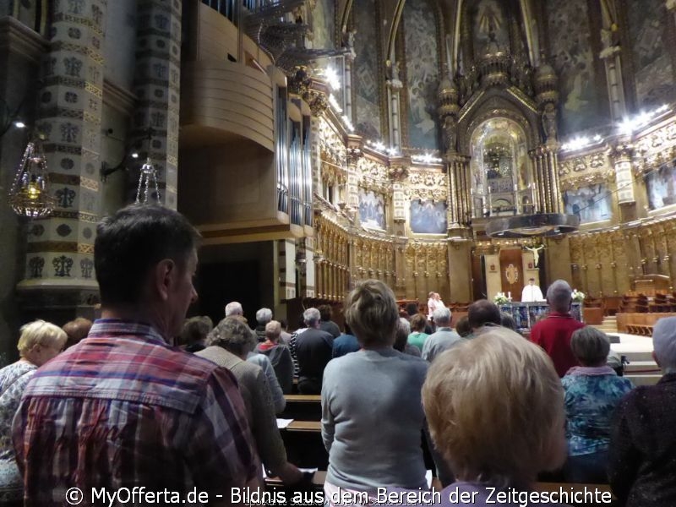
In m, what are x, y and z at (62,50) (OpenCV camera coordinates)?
(-3.18, -2.35, 5.34)

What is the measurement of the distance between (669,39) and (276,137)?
1816 centimetres

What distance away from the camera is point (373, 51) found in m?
22.5

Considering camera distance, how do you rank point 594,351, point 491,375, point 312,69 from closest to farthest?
point 491,375 → point 594,351 → point 312,69

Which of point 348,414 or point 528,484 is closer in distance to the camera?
point 528,484

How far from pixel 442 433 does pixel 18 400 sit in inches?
92.6

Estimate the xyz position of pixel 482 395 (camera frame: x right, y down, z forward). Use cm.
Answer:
(32, 31, 101)

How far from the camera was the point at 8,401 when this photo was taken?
2371mm

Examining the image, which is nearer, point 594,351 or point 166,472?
point 166,472

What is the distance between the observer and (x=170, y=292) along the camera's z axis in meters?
1.28

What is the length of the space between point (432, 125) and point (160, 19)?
1893cm

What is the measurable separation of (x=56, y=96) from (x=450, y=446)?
19.3 feet

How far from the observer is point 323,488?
2.53 metres

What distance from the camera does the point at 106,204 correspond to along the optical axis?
21.5ft

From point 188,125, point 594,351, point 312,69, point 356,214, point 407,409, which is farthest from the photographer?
point 356,214

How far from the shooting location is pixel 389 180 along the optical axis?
2194cm

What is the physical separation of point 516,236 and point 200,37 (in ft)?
32.2

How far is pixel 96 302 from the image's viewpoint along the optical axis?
17.6 ft

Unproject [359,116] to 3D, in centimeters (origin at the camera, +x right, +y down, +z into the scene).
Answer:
(97, -621, 2089)

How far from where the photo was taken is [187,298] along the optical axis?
135cm

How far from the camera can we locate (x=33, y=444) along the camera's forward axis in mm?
1115

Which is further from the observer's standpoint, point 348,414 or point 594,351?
point 594,351

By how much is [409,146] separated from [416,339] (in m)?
19.3
